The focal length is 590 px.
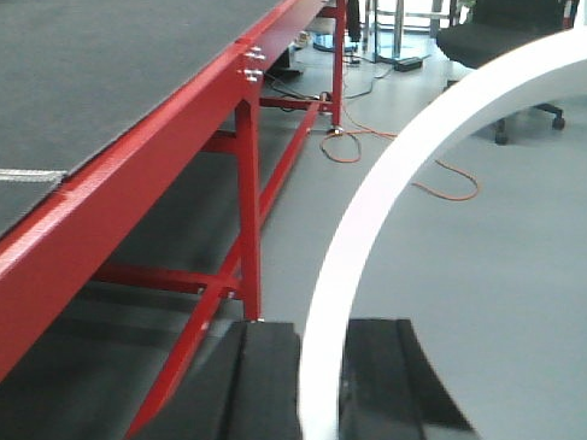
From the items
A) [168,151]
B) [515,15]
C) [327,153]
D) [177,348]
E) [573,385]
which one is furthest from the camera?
[515,15]

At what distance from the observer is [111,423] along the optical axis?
139.1 cm

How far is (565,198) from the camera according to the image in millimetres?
2330

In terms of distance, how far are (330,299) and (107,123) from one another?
2.505 feet

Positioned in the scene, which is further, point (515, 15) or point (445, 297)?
point (515, 15)

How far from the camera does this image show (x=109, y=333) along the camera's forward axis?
5.402ft

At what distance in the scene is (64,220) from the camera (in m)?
0.585

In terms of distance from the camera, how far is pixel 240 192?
4.551ft

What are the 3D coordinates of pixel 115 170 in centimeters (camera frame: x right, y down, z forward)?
(-20.1, -5.6, 67.8)

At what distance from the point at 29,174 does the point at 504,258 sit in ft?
5.456

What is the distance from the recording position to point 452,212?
7.313 ft

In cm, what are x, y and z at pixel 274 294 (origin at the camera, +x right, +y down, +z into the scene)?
(-5.9, 22.5, 182.4)

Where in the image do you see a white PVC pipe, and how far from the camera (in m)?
(456,103), 0.101 m

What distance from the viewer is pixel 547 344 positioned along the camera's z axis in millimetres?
1645

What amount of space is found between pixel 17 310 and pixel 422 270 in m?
1.545

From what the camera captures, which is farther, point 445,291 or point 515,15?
point 515,15

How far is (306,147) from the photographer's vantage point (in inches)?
106.83

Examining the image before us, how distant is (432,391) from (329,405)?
0.052ft
